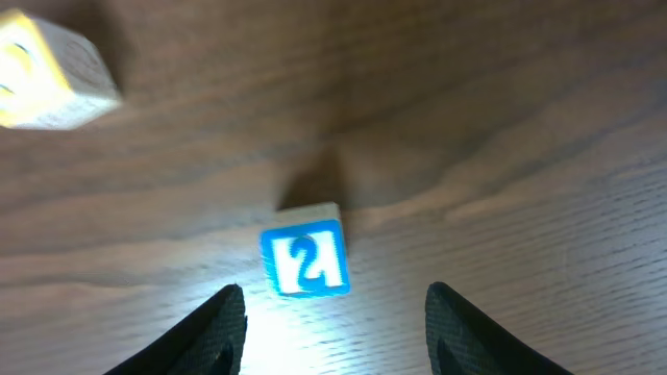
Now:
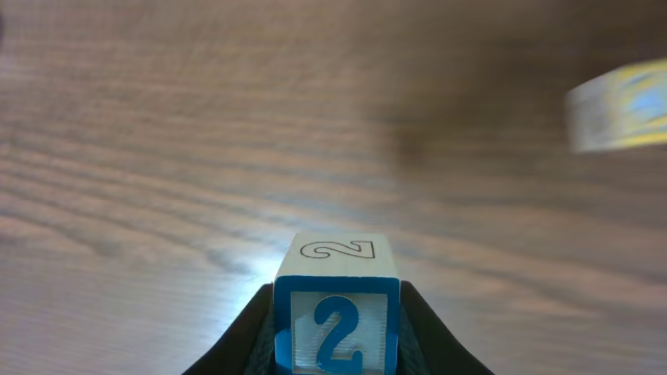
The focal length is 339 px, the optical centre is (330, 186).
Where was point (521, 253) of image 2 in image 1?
[62, 255]
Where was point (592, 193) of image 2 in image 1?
[97, 175]
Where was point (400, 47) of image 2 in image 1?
out of view
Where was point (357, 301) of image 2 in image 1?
moved
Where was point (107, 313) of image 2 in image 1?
out of view
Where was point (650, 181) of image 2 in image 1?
[140, 148]
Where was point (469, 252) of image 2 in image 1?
[14, 270]
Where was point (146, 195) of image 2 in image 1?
out of view
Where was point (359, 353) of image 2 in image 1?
moved
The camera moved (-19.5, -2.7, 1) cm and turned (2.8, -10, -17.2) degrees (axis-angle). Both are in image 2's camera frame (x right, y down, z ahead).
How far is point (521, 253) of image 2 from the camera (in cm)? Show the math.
In image 1: (62, 255)
Lens distortion: small
Corrected for the turn = (62, 255) rotated by (-2.8, 10, 17.2) degrees = (136, 198)
Disparity in x = 136 - 521 = -385 px
Pixels from centre = 136 - 330 = -194 px
Depth = (focal length · move right - pixels from centre · move ahead) / disparity = (339 · (-19.5) - (-194) · 1) / (-385) = (-6610.5 - (-194)) / (-385) = -6416.5 / (-385) = 16.7 cm
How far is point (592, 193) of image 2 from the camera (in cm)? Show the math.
In image 1: (97, 175)
Lens distortion: small
Corrected for the turn = (97, 175) rotated by (-2.8, 10, 17.2) degrees = (185, 138)
Disparity in x = 185 - 592 = -407 px
Pixels from centre = 185 - 330 = -145 px
Depth = (focal length · move right - pixels from centre · move ahead) / disparity = (339 · (-19.5) - (-145) · 1) / (-407) = (-6610.5 - (-145)) / (-407) = -6465.5 / (-407) = 15.9 cm
